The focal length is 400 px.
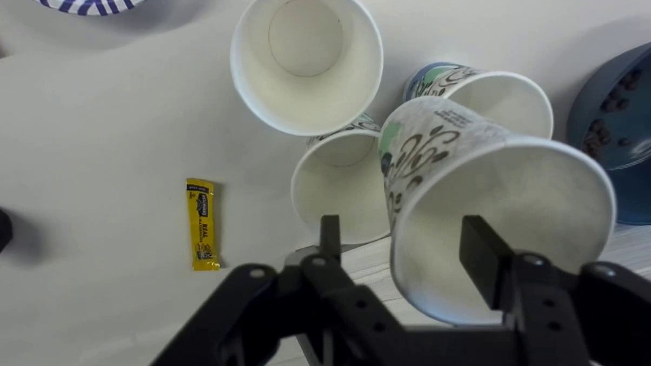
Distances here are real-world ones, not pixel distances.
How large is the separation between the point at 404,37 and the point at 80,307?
0.444 meters

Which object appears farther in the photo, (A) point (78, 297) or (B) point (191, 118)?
(A) point (78, 297)

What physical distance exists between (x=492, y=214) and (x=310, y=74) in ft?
0.642

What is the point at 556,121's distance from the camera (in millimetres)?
369

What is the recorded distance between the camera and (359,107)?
244 millimetres

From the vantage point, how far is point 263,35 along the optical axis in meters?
0.319

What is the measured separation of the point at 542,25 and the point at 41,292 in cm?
55.9

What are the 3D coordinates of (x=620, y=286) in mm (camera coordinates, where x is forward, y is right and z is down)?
(107, 81, 28)

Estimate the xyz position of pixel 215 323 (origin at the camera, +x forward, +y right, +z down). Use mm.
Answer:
(96, -27, 34)

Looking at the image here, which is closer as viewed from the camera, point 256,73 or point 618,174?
point 256,73

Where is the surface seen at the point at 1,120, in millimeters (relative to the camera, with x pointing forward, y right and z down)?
(345, -276, -53)

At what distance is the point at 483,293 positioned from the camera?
147 mm

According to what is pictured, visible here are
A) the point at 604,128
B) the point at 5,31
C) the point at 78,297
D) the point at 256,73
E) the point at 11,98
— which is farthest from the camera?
the point at 78,297

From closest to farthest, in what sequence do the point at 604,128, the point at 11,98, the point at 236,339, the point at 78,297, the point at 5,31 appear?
the point at 236,339 → the point at 5,31 → the point at 11,98 → the point at 604,128 → the point at 78,297

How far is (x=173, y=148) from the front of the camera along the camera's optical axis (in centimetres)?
36.5

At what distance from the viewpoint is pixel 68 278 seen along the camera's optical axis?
0.427 meters

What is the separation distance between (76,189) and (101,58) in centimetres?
13.1

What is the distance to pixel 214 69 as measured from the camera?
13.15 inches

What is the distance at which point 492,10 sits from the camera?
32.3cm

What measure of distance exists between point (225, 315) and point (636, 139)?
1.431 feet

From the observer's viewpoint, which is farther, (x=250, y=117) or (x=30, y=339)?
(x=30, y=339)

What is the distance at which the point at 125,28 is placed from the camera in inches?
12.46

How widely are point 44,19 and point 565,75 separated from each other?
1.415 ft
